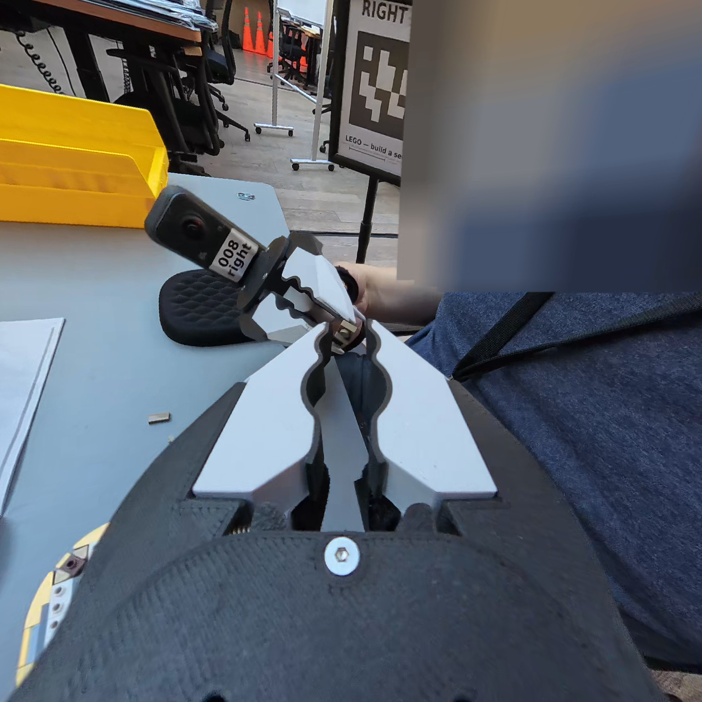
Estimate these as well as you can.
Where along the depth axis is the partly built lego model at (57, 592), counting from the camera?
Roughly 171 millimetres.
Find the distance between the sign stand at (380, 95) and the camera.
Approximately 632 millimetres.
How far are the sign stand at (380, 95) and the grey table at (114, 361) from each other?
roughly 718 millimetres
